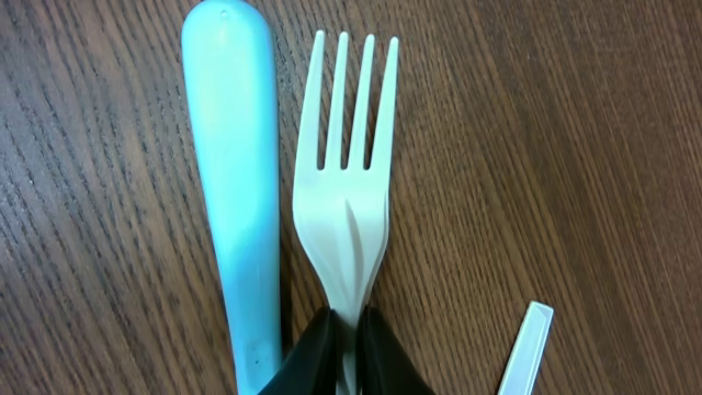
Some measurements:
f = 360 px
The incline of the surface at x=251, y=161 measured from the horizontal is 15°.
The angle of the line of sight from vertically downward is 12°.
